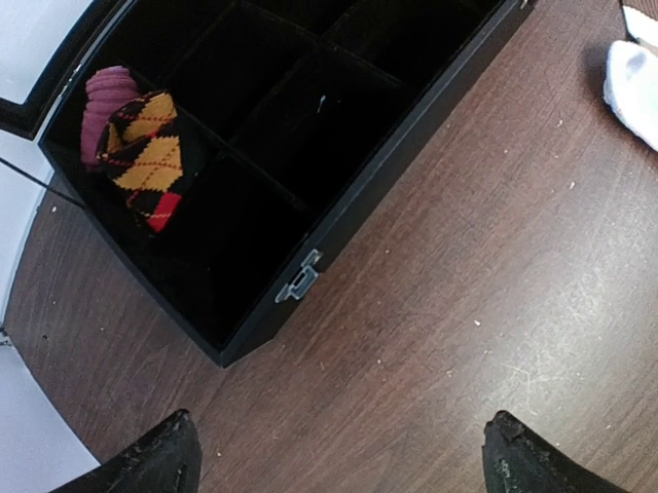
- Depth estimate for the small metal latch, please. (Unit: centimeters)
- 16.1 centimetres, roughly.
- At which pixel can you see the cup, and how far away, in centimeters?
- I can't find the cup in this picture.
- Q: distance between the point at (x=169, y=79) and the point at (x=421, y=190) in centimeters?
- Looks like 18.9 centimetres.
- The point at (x=448, y=311) and the point at (x=502, y=449): distance in centimeters?
- The distance is about 14.7 centimetres.
